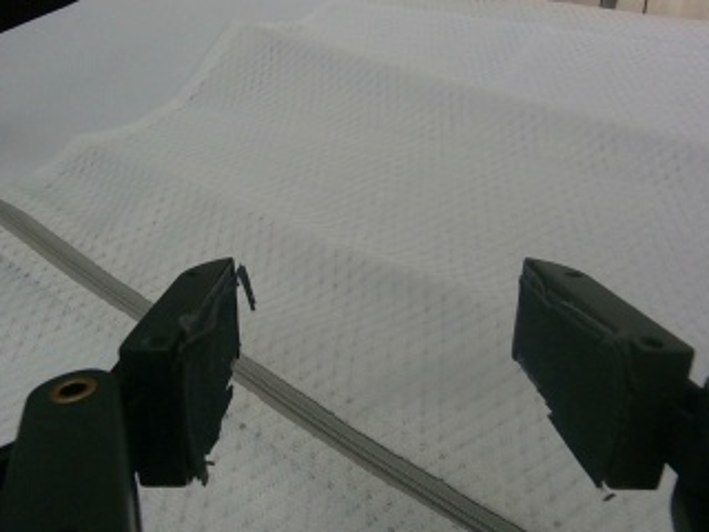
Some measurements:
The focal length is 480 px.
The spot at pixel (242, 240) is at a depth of 23.3 centimeters.
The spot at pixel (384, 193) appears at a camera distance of 25.6 centimeters.
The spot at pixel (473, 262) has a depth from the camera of 21.2 centimeters.
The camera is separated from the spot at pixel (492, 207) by 23.8 centimeters.
